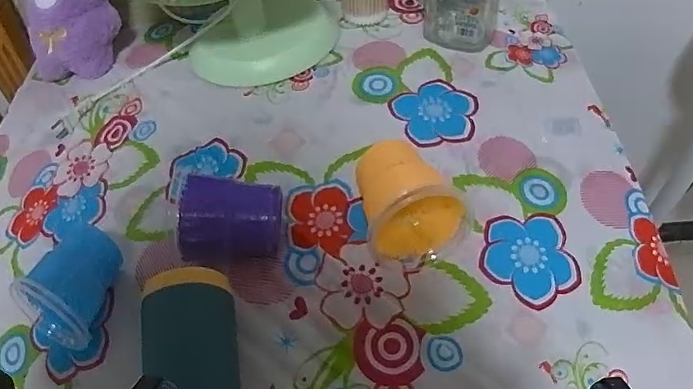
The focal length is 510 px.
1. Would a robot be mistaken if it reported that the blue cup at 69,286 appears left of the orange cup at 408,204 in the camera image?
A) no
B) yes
A)
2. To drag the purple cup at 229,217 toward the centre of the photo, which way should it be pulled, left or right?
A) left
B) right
B)
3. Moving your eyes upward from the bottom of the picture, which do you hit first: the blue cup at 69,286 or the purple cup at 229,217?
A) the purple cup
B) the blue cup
B)
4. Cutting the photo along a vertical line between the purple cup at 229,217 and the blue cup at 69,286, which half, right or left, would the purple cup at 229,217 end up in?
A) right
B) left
A)
